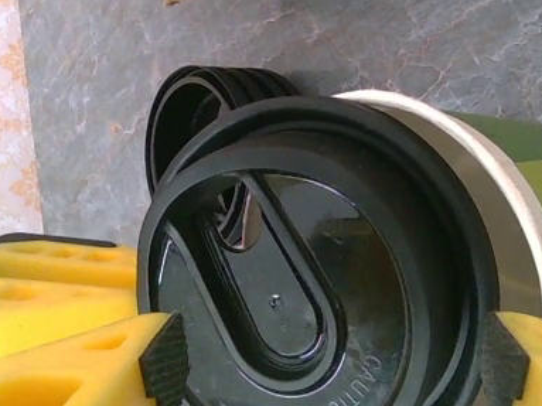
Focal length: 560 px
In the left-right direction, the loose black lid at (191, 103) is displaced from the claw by 72 millimeters left.
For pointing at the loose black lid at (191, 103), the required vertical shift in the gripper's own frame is down.
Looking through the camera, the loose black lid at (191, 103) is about 284 millimeters away.
